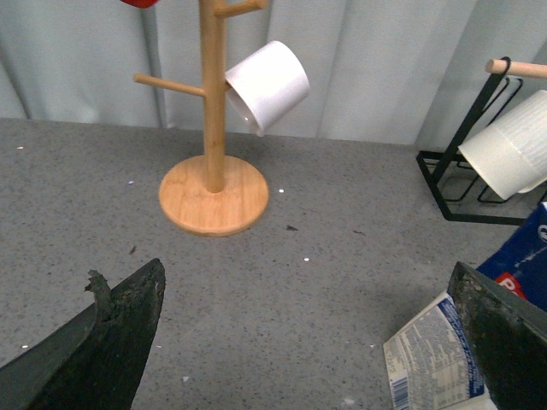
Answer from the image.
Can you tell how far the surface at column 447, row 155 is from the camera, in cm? Depth: 44.7 cm.
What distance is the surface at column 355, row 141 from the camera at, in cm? About 54.0 cm from the camera.
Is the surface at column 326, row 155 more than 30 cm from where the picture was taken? Yes
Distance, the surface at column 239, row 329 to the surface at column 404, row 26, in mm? It comes to 399 mm.
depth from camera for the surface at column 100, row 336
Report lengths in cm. Maybe 6.8 cm.
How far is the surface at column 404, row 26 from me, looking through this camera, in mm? The surface at column 404, row 26 sits about 416 mm away.
